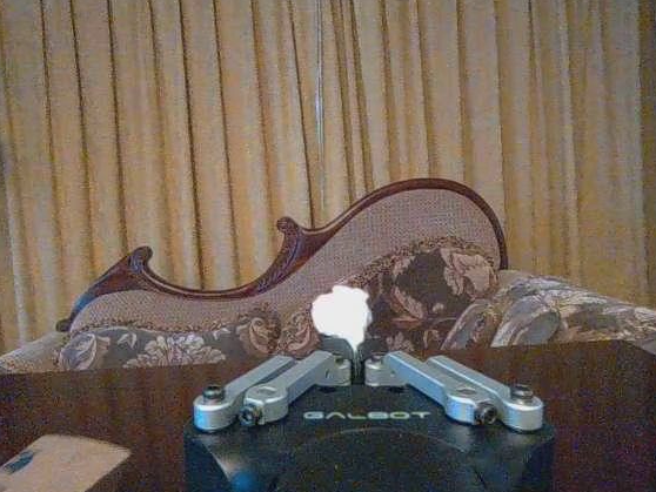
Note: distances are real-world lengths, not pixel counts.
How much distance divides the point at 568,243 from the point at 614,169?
427 mm

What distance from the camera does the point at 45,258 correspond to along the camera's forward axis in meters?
2.261

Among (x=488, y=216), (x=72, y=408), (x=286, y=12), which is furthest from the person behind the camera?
(x=286, y=12)

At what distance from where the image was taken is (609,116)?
2.188 m

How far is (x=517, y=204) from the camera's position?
2.227m

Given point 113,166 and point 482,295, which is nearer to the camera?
point 482,295

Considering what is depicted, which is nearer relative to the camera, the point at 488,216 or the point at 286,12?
the point at 488,216

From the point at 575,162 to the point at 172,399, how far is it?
2.248 meters

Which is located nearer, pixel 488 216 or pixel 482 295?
pixel 482 295

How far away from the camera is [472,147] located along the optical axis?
86.99 inches

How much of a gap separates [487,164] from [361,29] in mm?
884

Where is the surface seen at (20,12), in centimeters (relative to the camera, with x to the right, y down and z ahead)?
(-146.9, -112.0, 216.9)

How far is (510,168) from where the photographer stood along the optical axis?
7.242ft

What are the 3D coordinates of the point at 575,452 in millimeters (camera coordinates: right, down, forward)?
(170, 142, 314)

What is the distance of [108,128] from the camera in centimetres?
219.7

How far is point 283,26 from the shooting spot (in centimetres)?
215.5

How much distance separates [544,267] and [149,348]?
1836mm

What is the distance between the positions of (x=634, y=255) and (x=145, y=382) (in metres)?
2.421

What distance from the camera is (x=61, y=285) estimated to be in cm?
228.0

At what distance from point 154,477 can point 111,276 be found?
1582 millimetres

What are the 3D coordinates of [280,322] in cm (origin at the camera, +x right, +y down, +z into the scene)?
(-16.2, 26.2, 158.3)

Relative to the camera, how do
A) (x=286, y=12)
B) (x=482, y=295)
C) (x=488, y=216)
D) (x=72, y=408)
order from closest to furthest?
(x=72, y=408) < (x=482, y=295) < (x=488, y=216) < (x=286, y=12)

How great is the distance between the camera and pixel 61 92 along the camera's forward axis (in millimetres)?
2190
